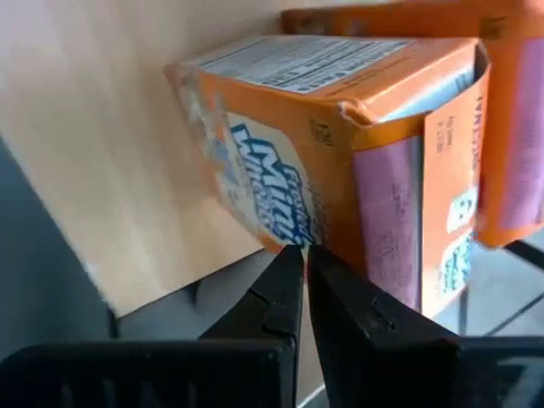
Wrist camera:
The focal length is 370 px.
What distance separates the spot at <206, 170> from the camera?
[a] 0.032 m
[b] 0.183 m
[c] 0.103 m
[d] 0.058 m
b

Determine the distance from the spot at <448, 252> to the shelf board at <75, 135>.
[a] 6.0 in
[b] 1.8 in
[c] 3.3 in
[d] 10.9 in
a

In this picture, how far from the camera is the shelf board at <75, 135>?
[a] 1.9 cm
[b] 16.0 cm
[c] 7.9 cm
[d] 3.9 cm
b

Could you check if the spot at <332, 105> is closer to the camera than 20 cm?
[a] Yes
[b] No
a

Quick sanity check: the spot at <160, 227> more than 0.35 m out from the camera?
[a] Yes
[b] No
b

